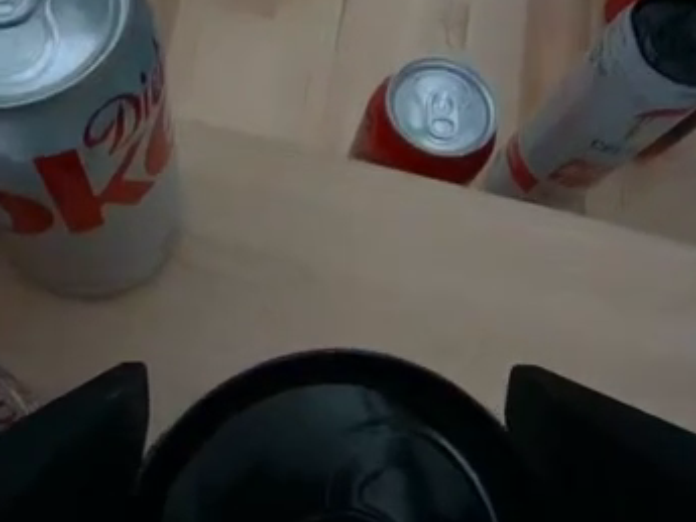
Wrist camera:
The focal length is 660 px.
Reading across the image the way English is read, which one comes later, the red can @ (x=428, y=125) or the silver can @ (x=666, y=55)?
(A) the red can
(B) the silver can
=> B
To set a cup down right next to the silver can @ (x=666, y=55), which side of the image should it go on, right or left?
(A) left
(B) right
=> B
